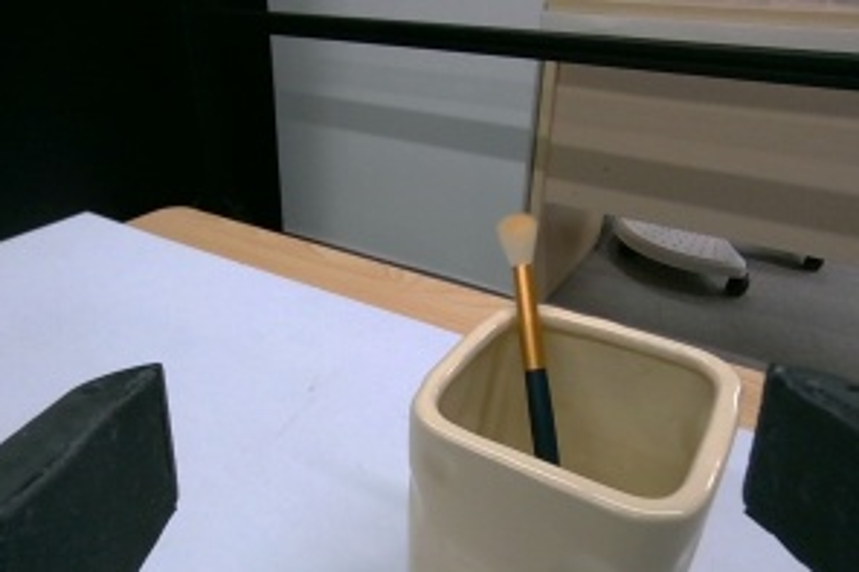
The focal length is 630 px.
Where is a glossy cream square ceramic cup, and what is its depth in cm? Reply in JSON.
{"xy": [561, 509], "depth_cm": 15.2}
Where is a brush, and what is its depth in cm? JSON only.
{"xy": [532, 349], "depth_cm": 20.9}
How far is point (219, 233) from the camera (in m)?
0.594
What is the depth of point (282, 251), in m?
0.562
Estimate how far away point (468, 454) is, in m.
0.162
